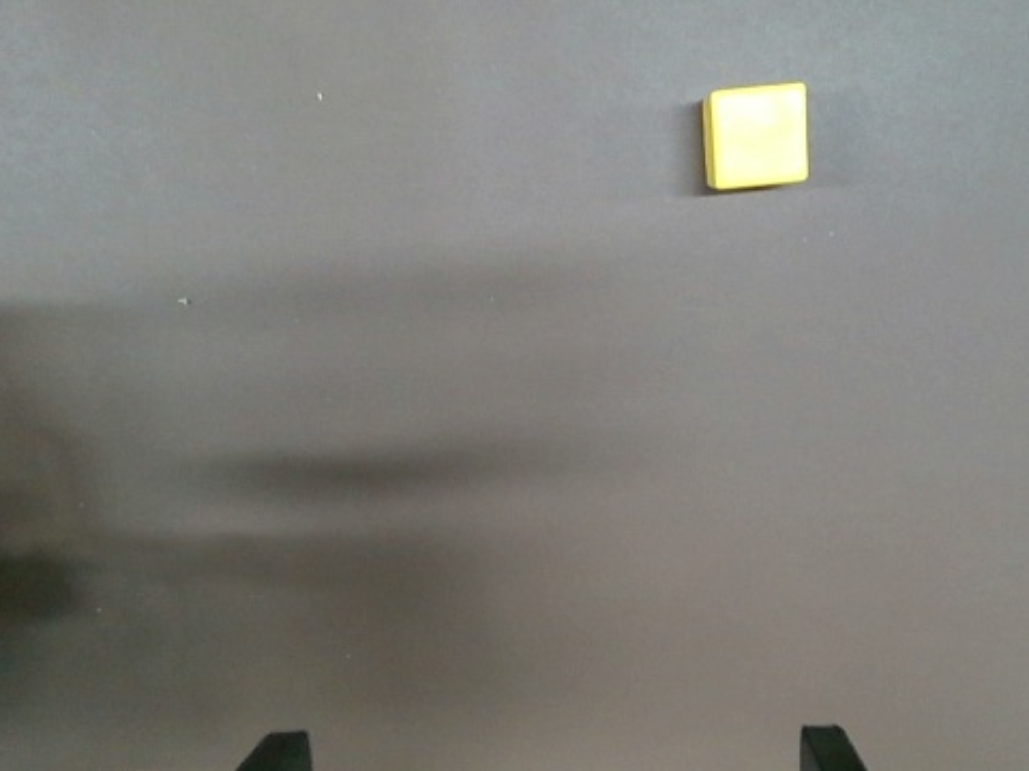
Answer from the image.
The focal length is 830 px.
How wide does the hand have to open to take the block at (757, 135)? 5.6 cm
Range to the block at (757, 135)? 44.7 cm
